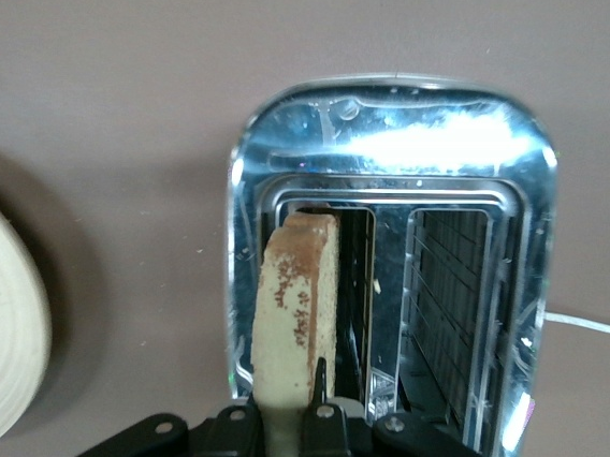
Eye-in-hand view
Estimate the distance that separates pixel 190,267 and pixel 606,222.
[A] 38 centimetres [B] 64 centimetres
A
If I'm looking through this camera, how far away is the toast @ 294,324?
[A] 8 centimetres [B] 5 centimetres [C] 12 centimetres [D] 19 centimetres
C
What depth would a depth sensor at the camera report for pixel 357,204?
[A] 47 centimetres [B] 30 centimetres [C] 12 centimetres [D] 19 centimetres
D
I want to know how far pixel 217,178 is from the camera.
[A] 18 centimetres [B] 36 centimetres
B
